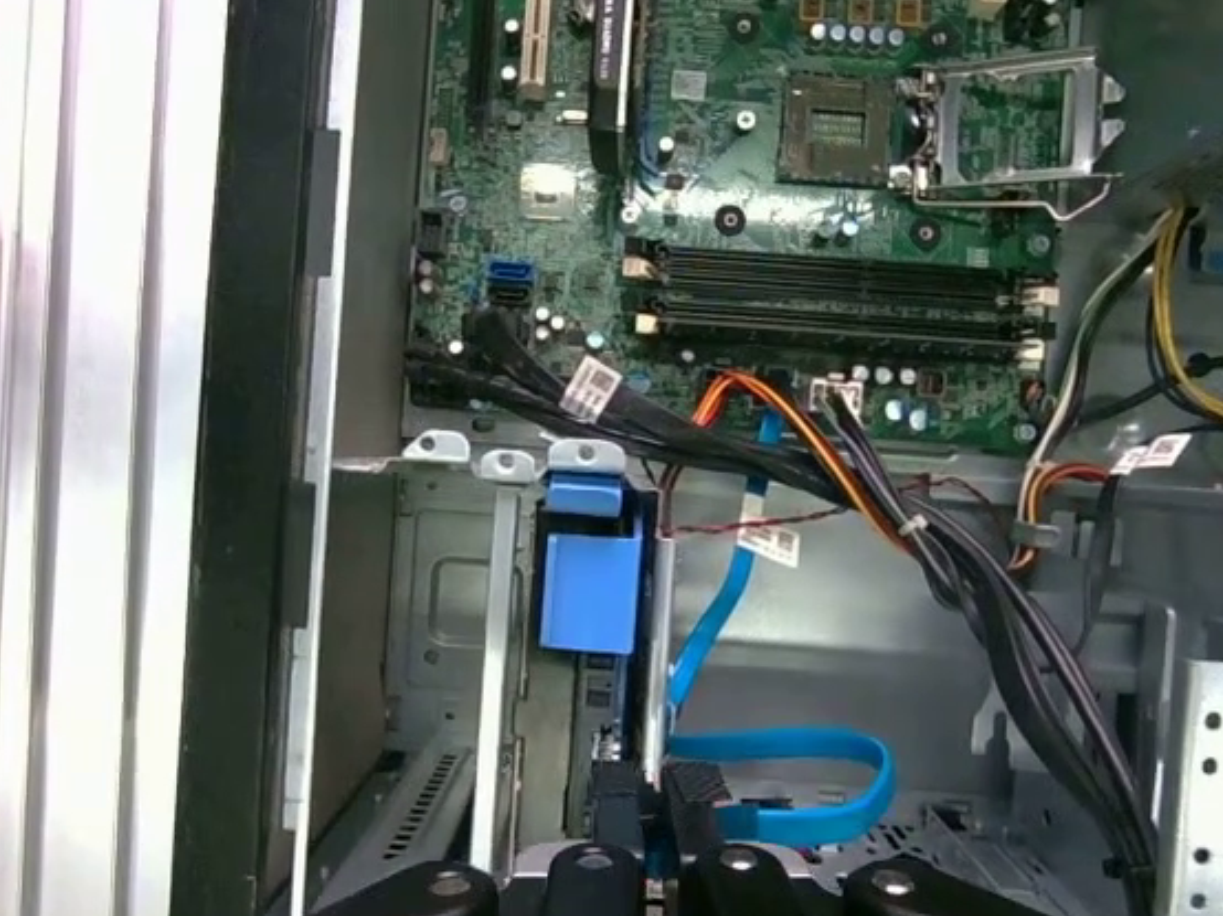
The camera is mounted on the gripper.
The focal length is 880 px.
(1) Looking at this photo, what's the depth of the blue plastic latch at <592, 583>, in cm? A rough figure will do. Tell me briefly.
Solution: It's 20 cm away.
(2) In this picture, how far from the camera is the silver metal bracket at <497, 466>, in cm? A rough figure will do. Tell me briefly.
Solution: It's 20 cm away.
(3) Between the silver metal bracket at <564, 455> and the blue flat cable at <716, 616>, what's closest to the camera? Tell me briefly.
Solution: The silver metal bracket sits closer.
